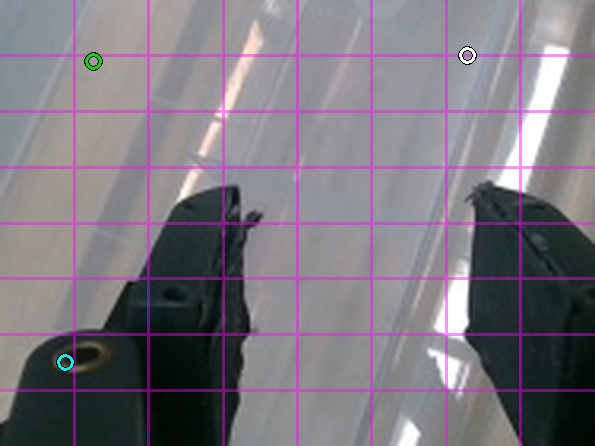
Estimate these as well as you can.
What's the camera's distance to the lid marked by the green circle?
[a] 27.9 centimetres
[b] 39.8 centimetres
[b] 39.8 centimetres
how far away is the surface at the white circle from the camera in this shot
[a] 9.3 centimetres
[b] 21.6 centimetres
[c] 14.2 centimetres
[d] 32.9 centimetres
[d] 32.9 centimetres
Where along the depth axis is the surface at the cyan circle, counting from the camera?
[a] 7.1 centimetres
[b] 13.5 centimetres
[a] 7.1 centimetres
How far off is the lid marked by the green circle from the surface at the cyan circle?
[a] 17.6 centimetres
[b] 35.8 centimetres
[b] 35.8 centimetres
